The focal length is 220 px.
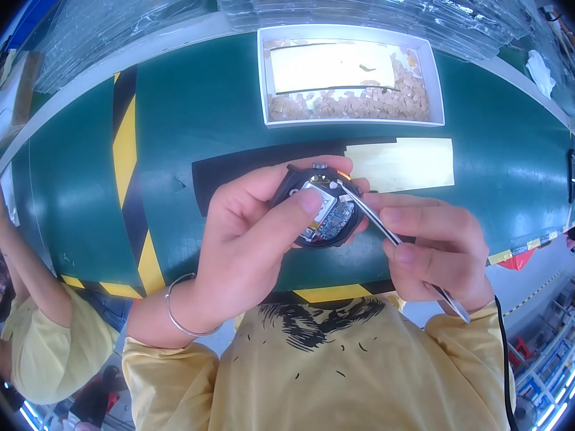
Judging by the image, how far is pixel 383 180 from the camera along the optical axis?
0.205m

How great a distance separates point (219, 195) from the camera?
129mm

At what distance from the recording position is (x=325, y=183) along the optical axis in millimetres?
120

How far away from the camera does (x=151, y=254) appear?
0.227 m

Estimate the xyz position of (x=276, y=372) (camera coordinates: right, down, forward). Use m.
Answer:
(-0.012, 0.158, 0.182)

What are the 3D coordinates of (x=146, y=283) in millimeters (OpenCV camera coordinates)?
(-186, 89, 239)

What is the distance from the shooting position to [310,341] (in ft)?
0.722

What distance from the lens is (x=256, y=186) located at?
0.409 ft

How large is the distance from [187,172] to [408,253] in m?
0.202

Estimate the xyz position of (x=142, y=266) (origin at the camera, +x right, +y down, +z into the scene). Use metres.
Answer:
(-0.185, 0.064, 0.232)

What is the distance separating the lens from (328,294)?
0.238 metres

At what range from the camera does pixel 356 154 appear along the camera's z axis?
198 millimetres

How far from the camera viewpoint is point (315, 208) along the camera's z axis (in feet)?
0.378
